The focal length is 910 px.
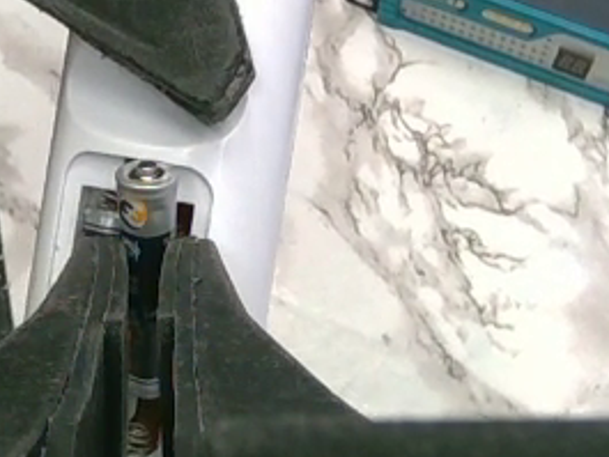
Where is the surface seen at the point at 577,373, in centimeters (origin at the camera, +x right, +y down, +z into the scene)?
(10.7, 5.6, 38.1)

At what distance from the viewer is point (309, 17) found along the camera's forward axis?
0.16m

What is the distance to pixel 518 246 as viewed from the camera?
0.41 metres

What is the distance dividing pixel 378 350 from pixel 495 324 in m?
0.05

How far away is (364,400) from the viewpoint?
37.1 cm

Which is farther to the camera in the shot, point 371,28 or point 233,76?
point 371,28

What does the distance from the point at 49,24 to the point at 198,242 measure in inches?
14.49

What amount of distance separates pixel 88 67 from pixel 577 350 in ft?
0.94

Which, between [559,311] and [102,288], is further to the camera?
[559,311]

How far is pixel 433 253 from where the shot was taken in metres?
0.41

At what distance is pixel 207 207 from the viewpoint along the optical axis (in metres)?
0.15

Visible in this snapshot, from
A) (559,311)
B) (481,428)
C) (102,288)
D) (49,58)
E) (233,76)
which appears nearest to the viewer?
(481,428)

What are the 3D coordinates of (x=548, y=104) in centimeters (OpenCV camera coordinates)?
(11.6, -6.1, 44.8)

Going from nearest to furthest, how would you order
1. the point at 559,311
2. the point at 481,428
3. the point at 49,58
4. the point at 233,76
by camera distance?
the point at 481,428, the point at 233,76, the point at 559,311, the point at 49,58

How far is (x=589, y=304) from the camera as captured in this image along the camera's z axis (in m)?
0.40

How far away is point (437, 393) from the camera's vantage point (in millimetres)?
373

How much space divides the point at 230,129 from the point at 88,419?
0.08m

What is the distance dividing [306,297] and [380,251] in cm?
3.9

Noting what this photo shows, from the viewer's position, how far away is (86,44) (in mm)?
154

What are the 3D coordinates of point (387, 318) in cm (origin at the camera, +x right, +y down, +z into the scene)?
(3.3, 3.7, 38.9)

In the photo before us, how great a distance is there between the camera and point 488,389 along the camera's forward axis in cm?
37.5

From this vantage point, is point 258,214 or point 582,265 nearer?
point 258,214

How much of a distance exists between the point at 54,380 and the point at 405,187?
345 mm
